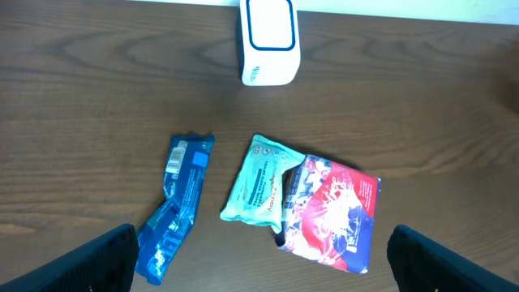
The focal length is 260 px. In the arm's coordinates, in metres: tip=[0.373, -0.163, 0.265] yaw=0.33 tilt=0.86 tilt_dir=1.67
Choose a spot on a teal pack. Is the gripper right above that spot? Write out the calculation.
Teal pack: at (253, 207)
Where the gripper would land: (206, 245)
Offset right in the picture ≈ 0.053 m
Offset up in the picture ≈ 0.045 m
Picture right, in the arm's axes = (cos(yaw), sin(yaw)) = (cos(0.33), sin(0.33)) = (0.946, 0.324)
Picture up, in the arm's axes = (-sin(yaw), cos(yaw)) = (-0.324, 0.946)
Move = offset right × picture right + offset up × picture up = 0.053 × (0.946, 0.324) + 0.045 × (-0.324, 0.946) = (0.036, 0.060) m
Target = tip + move = (0.373, -0.163) + (0.036, 0.060) = (0.409, -0.103) m
Distance to move = √(0.036² + 0.060²) = 0.070 m
Lined up (within 0.02 m)? 0.070 ≥ 0.02, so no
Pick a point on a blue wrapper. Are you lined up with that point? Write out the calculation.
Blue wrapper: at (163, 234)
Where the gripper would land: (206, 245)
Offset right in the picture ≈ -0.051 m
Offset up in the picture ≈ 0.010 m
Picture right, in the arm's axes = (cos(yaw), sin(yaw)) = (cos(0.33), sin(0.33)) = (0.946, 0.324)
Picture up, in the arm's axes = (-sin(yaw), cos(yaw)) = (-0.324, 0.946)
Move = offset right × picture right + offset up × picture up = -0.051 × (0.946, 0.324) + 0.010 × (-0.324, 0.946) = (-0.051, -0.007) m
Target = tip + move = (0.373, -0.163) + (-0.051, -0.007) = (0.322, -0.170) m
Distance to move = √((-0.051)² + (-0.007)²) = 0.051 m
Lined up (within 0.02 m)? 0.051 ≥ 0.02, so no
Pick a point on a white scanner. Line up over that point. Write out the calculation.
White scanner: at (269, 52)
Where the gripper would land: (206, 245)
Offset right in the picture ≈ 0.063 m
Offset up in the picture ≈ 0.260 m
Picture right, in the arm's axes = (cos(yaw), sin(yaw)) = (cos(0.33), sin(0.33)) = (0.946, 0.324)
Picture up, in the arm's axes = (-sin(yaw), cos(yaw)) = (-0.324, 0.946)
Move = offset right × picture right + offset up × picture up = 0.063 × (0.946, 0.324) + 0.260 × (-0.324, 0.946) = (-0.025, 0.266) m
Target = tip + move = (0.373, -0.163) + (-0.025, 0.266) = (0.348, 0.103) m
Distance to move = √((-0.025)² + 0.266²) = 0.267 m
Lined up before moving (within 0.02 m)? 0.267 ≥ 0.02, so no
